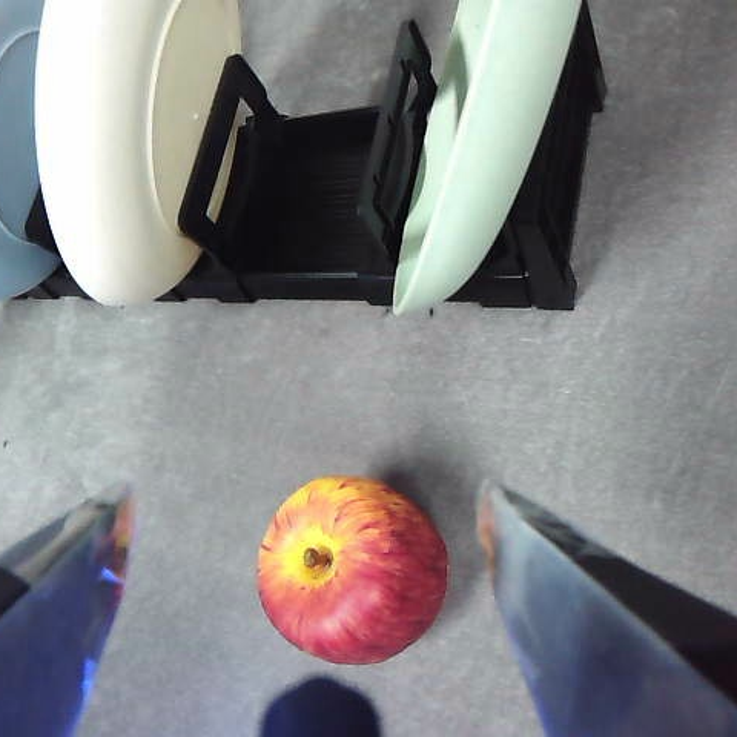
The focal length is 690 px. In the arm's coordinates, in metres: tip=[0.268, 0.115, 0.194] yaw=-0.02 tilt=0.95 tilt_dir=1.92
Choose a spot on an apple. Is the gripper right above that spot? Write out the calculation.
Apple: at (353, 559)
Where the gripper would land: (511, 625)
Error right in the picture ≈ -0.041 m
Error up in the picture ≈ 0.017 m
Picture right, in the arm's axes = (cos(yaw), sin(yaw)) = (cos(-0.02), sin(-0.02)) = (1.000, -0.020)
Picture up, in the arm's axes = (-sin(yaw), cos(yaw)) = (0.020, 1.000)
Move = error right · picture right + error up · picture up = -0.041 · (1.000, -0.020) + 0.017 · (0.020, 1.000) = (-0.041, 0.018) m
New position = tip + move = (0.268, 0.115) + (-0.041, 0.018) = (0.227, 0.133) m
Length of the move = √((-0.041)² + 0.018²) = 0.045 m
Lined up (within 0.02 m)? 0.045 ≥ 0.02, so no
